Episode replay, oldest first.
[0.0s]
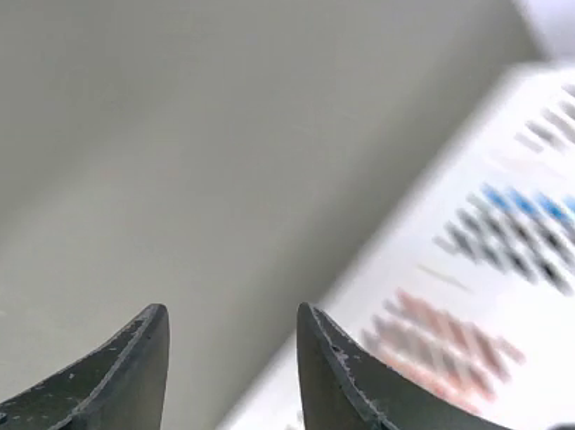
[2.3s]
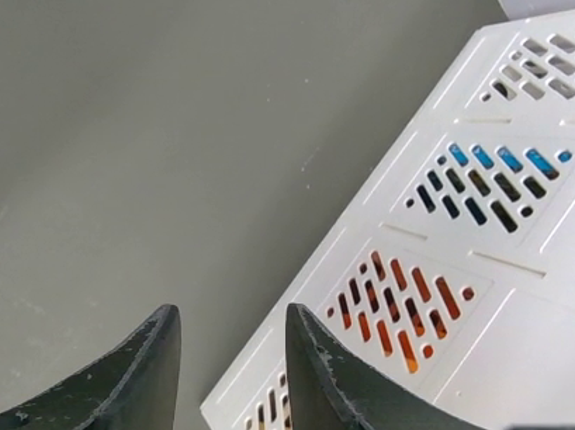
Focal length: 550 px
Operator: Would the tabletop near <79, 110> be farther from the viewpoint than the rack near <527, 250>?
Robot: yes
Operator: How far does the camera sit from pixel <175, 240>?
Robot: 336 millimetres
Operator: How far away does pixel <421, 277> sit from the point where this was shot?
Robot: 292 millimetres
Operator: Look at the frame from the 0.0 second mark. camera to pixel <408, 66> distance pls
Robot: 364 millimetres
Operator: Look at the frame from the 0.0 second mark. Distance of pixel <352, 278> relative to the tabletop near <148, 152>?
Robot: 155 millimetres
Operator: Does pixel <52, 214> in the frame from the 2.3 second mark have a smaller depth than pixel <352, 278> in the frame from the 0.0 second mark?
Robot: yes
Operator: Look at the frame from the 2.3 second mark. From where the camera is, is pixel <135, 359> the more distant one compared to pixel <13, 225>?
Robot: no
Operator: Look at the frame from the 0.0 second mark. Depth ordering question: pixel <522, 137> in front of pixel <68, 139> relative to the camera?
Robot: no
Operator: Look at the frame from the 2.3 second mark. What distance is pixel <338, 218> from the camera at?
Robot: 382 millimetres
